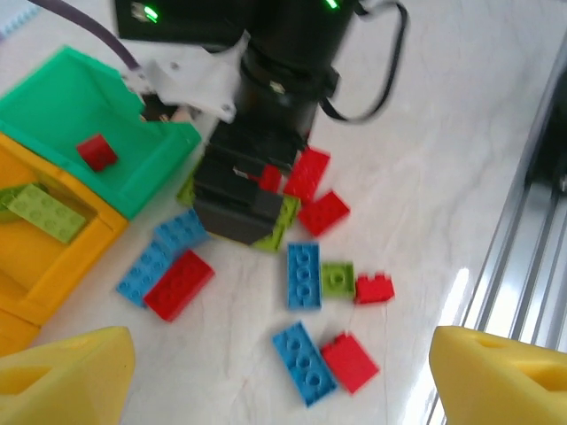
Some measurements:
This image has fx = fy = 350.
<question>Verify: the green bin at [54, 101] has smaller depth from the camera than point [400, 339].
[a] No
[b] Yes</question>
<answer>a</answer>
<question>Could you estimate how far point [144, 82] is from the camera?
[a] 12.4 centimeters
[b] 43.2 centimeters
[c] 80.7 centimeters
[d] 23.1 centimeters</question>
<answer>d</answer>
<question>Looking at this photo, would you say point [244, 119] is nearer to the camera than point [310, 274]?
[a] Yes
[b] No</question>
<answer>a</answer>
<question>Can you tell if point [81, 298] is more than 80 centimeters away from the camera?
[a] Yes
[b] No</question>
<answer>b</answer>
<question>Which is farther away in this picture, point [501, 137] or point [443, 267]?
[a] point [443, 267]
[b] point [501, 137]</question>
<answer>b</answer>
